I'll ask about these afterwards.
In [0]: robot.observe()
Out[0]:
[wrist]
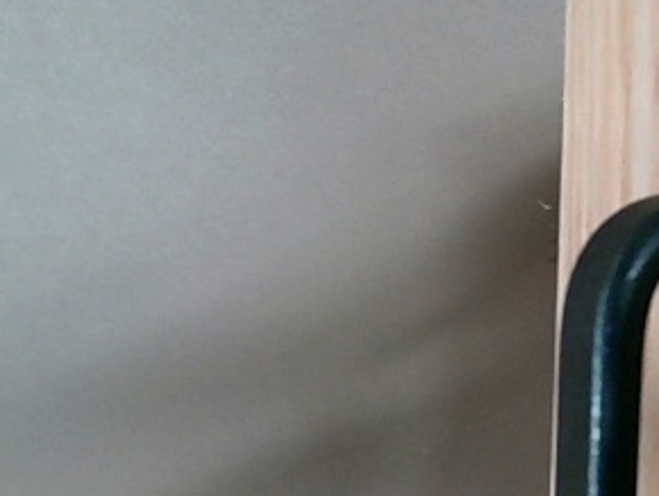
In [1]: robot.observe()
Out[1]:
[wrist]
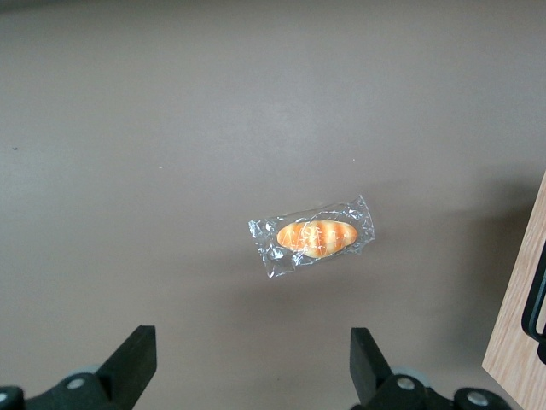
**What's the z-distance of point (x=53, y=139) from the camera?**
roughly 22.5 in

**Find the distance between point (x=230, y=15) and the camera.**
roughly 21.2 in

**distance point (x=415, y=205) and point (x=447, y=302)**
roughly 7.3 in

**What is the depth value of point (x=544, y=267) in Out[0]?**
roughly 14.8 in

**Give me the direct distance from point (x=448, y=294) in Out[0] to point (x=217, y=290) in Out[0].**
roughly 3.8 in

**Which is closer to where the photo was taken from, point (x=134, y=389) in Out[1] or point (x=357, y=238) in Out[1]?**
point (x=134, y=389) in Out[1]

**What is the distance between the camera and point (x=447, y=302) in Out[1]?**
roughly 22.9 in

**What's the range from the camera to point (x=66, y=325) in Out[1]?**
roughly 24.0 in

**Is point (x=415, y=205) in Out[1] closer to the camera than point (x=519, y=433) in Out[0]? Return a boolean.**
false

